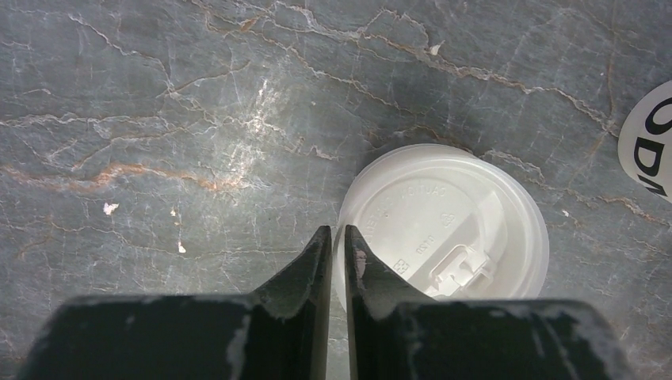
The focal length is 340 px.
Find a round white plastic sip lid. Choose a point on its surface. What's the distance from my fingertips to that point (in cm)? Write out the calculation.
Where the fingertips would meet: at (337, 234), depth: about 14.9 cm
Round white plastic sip lid: at (446, 218), depth: about 16.5 cm
Ahead = object depth - fingertip depth = 16.5 - 14.9 = 1.6 cm
Right of the fingertips: about 5.2 cm
Down from the fingertips: about -0.6 cm
Distance = sqrt(ahead^2 + right^2 + down^2) = sqrt(1.6^2 + 5.2^2 + (-0.6)^2) = 5.5 cm
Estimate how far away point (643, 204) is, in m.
0.197
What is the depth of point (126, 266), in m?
0.218
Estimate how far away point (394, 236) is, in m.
0.158
